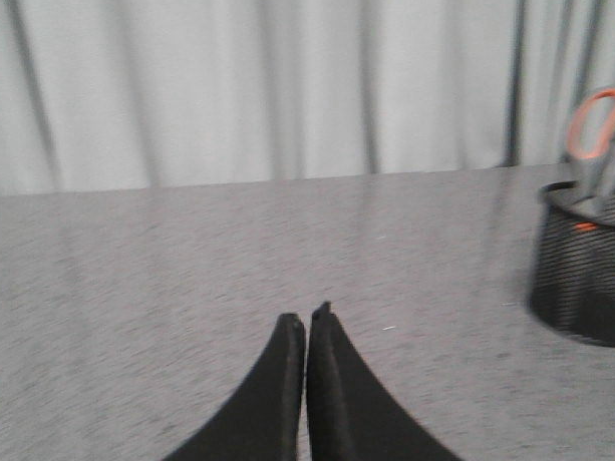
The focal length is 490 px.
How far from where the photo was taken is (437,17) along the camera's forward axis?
0.62 meters

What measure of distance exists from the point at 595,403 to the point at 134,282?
34.5 centimetres

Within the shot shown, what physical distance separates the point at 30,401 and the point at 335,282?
0.24m

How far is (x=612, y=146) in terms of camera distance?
14.71 inches

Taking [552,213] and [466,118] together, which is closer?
[552,213]

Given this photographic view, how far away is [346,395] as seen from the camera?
8.0 cm

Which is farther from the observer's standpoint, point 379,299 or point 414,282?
point 414,282

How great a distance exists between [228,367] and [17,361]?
13.6 cm

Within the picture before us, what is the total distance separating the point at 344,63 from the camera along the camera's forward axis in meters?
0.62

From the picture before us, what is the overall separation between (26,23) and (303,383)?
1.813 ft

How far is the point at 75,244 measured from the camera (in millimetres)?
476

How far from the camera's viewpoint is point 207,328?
14.35 inches

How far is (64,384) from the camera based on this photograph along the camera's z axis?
0.31 meters

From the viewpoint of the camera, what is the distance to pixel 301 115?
643 millimetres

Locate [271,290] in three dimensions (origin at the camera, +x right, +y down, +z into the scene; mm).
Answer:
(-30, 50, 415)

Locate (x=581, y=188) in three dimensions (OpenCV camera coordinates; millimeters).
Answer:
(210, -32, 383)

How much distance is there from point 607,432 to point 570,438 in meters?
0.03

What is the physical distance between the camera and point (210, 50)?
0.57m

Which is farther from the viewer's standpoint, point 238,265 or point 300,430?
point 238,265

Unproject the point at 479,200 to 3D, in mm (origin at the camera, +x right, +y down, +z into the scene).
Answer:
(213, -37, 616)

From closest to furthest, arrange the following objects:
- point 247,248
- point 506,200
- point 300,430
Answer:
point 300,430, point 247,248, point 506,200

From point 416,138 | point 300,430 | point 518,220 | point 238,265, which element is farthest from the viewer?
point 416,138

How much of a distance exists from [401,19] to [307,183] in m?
0.24
